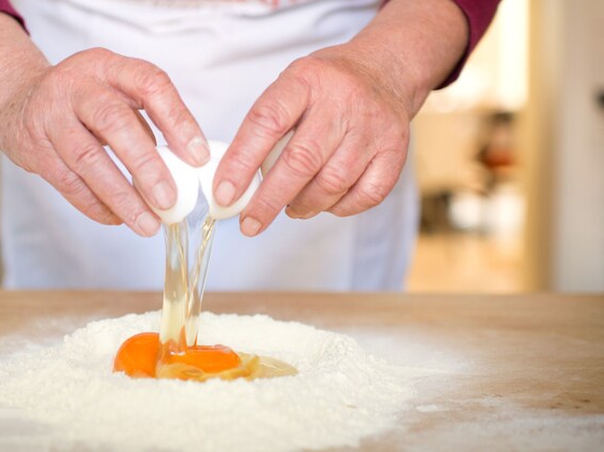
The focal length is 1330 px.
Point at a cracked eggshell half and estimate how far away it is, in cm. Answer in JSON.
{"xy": [209, 184], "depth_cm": 68.9}
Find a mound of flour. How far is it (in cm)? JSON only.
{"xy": [196, 409], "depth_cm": 64.2}
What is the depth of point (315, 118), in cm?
68.6
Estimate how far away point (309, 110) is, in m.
0.688
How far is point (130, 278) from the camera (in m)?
1.017
